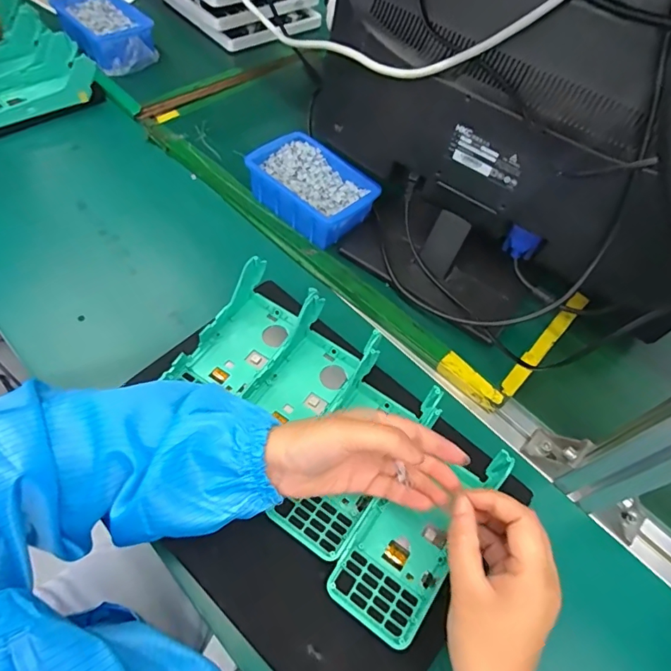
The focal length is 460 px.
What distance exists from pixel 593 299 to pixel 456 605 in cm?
30.1

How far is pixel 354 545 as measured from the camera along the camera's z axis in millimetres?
372

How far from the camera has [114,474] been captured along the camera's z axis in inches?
12.81

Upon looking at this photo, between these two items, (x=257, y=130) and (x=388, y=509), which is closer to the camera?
(x=388, y=509)

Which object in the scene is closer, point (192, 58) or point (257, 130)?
point (257, 130)

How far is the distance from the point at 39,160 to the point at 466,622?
0.739 meters

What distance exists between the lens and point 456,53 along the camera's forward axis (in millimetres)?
408

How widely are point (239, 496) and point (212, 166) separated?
1.528 feet

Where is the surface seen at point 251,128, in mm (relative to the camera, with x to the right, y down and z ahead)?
(-125, -310, 686)

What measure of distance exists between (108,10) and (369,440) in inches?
32.33

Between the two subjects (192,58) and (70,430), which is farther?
(192,58)

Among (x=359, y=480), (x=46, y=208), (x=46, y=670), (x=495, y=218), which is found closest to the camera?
(x=46, y=670)

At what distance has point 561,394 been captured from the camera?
50.6 centimetres

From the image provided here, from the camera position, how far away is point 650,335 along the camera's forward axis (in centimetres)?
52.1

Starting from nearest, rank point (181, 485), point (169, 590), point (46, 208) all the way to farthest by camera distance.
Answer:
point (181, 485) < point (169, 590) < point (46, 208)

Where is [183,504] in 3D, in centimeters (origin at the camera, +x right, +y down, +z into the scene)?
(-10.7, 11.9, 32.2)

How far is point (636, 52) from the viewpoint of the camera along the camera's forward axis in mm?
352

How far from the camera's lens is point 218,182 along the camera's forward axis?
597mm

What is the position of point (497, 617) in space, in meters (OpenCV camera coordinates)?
(0.099, 0.173, 0.282)

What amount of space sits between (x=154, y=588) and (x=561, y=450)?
50.0 cm

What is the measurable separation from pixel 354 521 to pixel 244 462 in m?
0.119

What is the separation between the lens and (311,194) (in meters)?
0.552

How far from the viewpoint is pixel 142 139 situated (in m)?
0.658
